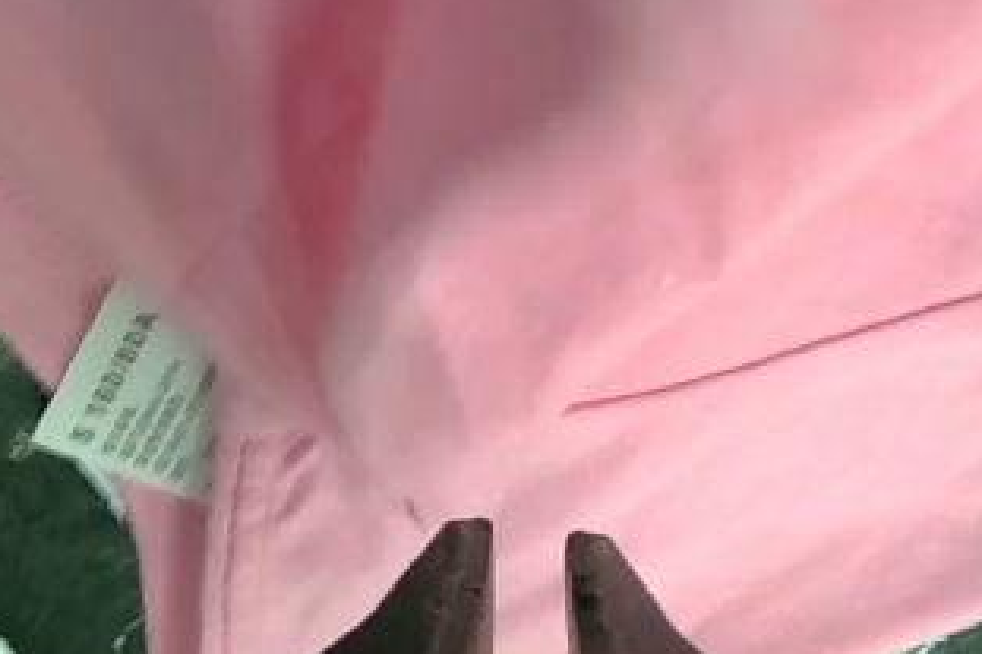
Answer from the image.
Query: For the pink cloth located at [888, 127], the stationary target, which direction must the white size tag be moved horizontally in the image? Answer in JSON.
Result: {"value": "right"}
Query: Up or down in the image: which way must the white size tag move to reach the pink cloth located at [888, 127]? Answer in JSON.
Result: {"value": "up"}
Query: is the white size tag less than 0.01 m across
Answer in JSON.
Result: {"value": false}
